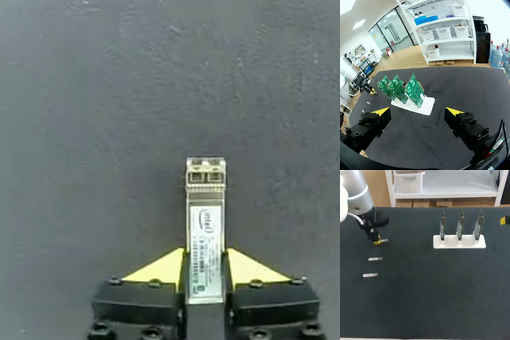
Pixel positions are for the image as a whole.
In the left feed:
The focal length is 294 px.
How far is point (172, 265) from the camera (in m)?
0.091
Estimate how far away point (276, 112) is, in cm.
11.7
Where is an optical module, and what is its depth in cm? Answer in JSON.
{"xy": [205, 234], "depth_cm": 10.9}
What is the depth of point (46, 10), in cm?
13.2
